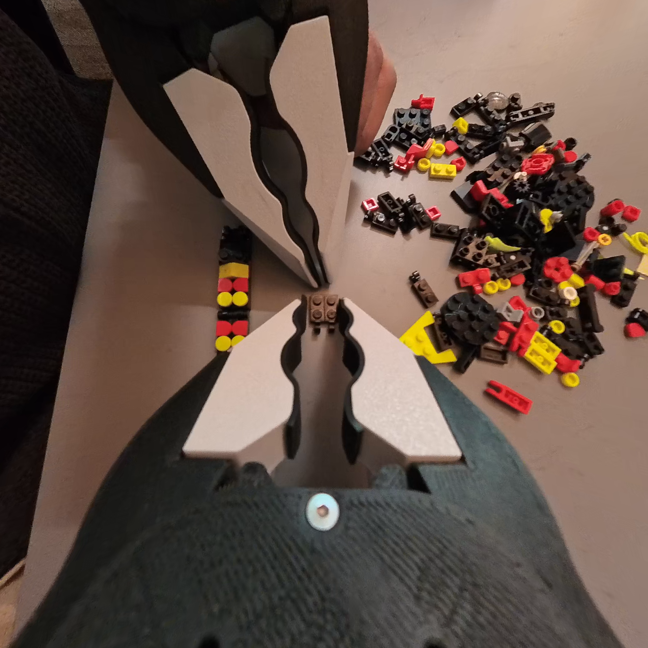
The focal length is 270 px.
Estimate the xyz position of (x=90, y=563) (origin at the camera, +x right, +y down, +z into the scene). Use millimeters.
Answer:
(-40, 41, 47)

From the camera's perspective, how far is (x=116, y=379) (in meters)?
0.14

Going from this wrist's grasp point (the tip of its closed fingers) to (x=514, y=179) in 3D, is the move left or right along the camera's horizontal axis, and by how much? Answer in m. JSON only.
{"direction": "right", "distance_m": 0.120}

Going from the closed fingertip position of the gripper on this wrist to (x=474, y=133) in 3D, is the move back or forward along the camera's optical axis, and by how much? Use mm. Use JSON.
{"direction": "forward", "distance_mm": 30}

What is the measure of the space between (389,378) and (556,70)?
279 mm

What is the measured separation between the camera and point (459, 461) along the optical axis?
6.2 cm

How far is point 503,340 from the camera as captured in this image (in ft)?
0.50

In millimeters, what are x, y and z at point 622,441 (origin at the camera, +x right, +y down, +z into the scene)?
(160, 63, 146)

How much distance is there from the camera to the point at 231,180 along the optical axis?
117 mm

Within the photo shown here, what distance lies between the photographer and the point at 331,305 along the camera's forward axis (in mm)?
155

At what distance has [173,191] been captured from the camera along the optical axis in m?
0.17

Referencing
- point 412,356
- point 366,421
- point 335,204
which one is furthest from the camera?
point 335,204

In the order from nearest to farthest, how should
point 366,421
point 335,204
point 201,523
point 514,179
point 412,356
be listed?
point 201,523 < point 366,421 < point 412,356 < point 335,204 < point 514,179

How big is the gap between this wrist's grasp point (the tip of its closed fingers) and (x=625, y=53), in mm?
301

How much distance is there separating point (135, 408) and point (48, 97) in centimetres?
16.1

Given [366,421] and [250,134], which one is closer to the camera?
[366,421]

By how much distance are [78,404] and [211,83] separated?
16.1cm

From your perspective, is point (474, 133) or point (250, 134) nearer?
point (250, 134)

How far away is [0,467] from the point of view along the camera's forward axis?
0.13 meters

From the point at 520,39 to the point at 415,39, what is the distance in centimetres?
8.0

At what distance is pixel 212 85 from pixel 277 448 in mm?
126

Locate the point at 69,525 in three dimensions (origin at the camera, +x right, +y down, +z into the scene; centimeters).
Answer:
(-12.1, 9.6, 13.0)

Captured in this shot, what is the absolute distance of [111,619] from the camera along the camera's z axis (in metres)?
0.04

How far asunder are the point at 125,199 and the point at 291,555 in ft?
0.67

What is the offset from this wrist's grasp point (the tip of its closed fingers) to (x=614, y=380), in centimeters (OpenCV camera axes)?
(16.4, 4.6, 0.0)

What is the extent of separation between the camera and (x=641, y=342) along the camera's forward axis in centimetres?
15.8

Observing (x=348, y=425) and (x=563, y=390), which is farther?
(x=563, y=390)
